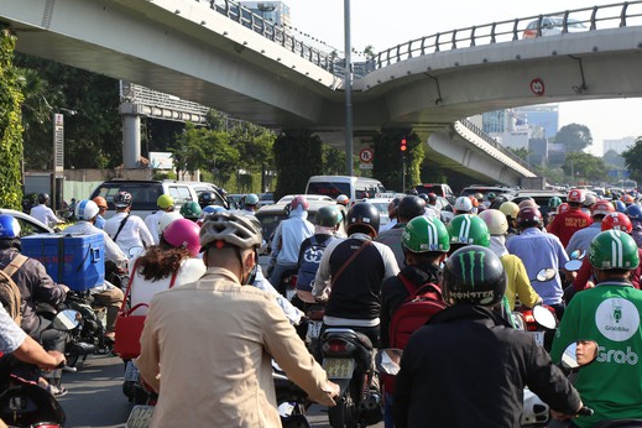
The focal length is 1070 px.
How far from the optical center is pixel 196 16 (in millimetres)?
28025

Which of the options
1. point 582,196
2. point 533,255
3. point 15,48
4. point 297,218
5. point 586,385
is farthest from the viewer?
point 15,48

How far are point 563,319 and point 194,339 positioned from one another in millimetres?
2108

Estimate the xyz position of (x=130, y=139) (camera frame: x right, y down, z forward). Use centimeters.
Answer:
(-1010, -397, 5683)

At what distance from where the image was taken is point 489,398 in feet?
12.9

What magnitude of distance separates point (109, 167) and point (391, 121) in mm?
23606

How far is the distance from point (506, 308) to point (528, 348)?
2259mm

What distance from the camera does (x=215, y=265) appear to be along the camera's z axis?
416 cm

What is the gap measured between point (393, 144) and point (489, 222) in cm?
3836

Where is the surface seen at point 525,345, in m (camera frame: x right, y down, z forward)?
(0.78, 0.50, 4.05)

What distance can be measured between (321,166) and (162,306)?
141 feet

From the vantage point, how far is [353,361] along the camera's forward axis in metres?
7.49

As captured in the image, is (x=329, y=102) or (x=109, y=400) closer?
(x=109, y=400)

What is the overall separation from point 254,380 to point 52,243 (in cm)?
755

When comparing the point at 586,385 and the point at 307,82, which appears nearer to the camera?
the point at 586,385

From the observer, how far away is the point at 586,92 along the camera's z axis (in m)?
32.7

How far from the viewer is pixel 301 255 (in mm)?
9507

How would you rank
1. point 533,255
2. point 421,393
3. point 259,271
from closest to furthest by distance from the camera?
point 421,393, point 259,271, point 533,255

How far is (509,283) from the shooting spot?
7.63 m

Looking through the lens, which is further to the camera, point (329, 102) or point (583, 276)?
point (329, 102)

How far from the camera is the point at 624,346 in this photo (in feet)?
16.4

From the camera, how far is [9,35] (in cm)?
2132

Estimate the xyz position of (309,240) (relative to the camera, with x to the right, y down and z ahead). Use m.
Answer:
(-0.10, 0.24, 9.53)
